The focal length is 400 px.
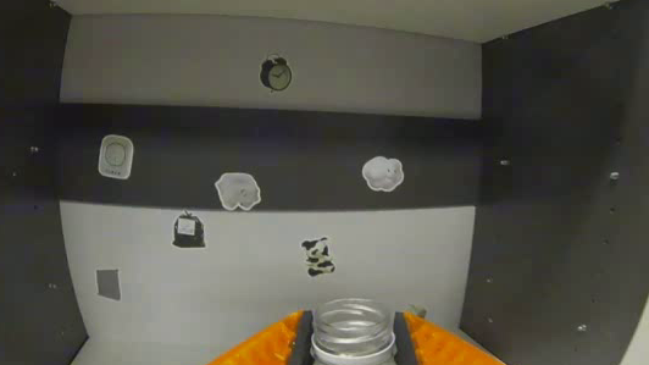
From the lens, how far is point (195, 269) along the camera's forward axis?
1.302ft

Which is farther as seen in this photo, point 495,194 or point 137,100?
point 495,194

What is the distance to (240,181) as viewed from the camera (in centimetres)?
38.9

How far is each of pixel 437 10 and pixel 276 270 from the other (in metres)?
0.339

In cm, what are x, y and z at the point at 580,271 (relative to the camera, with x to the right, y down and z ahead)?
(21.6, 9.4, 27.6)

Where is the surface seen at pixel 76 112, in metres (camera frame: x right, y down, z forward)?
(-0.265, -0.075, 0.347)

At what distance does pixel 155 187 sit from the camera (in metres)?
0.376

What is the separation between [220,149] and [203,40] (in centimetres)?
12.7

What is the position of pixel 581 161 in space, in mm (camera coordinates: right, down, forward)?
(216, -15, 278)

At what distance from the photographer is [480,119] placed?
0.423m

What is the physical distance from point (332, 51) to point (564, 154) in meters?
0.256

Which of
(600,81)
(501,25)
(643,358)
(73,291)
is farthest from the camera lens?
(73,291)

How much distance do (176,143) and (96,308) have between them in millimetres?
249

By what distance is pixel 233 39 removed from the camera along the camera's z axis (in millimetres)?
363

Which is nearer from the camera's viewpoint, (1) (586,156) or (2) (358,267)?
(1) (586,156)

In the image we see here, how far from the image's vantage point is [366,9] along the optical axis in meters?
0.324

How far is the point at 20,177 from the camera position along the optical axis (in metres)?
0.270

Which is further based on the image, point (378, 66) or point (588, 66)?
point (378, 66)

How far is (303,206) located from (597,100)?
303mm

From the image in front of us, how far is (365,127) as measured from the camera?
40.1 cm

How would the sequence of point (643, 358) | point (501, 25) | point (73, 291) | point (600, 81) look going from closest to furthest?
point (643, 358) < point (600, 81) < point (501, 25) < point (73, 291)

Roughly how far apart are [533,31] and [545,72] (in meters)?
0.053

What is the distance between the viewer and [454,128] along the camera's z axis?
0.418m
